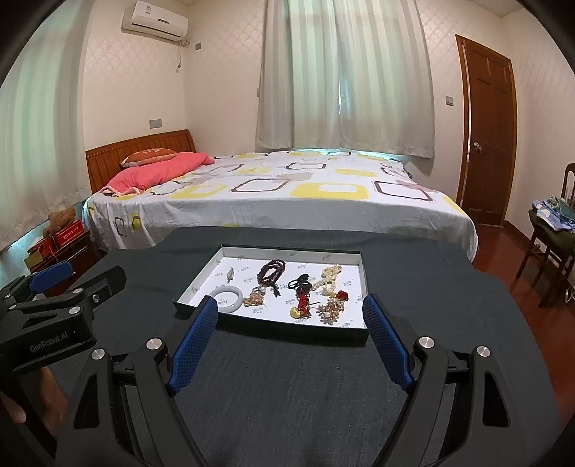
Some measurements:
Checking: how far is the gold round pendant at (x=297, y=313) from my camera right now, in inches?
about 14.0in
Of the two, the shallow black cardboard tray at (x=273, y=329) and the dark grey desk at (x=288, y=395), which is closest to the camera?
the dark grey desk
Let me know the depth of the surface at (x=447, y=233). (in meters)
about 0.569m
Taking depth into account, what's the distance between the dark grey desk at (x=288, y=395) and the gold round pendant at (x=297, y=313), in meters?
about 0.149m
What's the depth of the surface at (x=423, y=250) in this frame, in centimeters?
about 51.8cm
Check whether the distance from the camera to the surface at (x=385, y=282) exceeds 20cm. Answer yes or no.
yes
